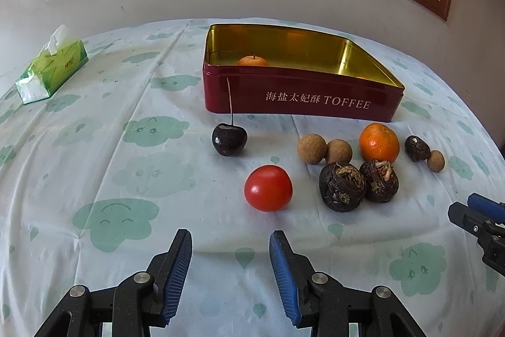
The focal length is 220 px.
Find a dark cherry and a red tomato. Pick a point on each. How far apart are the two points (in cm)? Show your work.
Dark cherry: pixel (229, 139), depth ≈ 16.9 cm
Red tomato: pixel (267, 186), depth ≈ 13.5 cm
Offset across the image ≈ 4.2 cm
Depth offset = 16.9 − 13.5 = 3.4 cm
Straight-line distance = √(offset across the image² + depth offset²) = √(4.2² + 3.4²) = 5.4 cm
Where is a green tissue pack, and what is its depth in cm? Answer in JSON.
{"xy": [62, 55], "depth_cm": 27.1}
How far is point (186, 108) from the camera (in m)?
0.22
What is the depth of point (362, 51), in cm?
25.8
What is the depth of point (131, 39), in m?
0.41
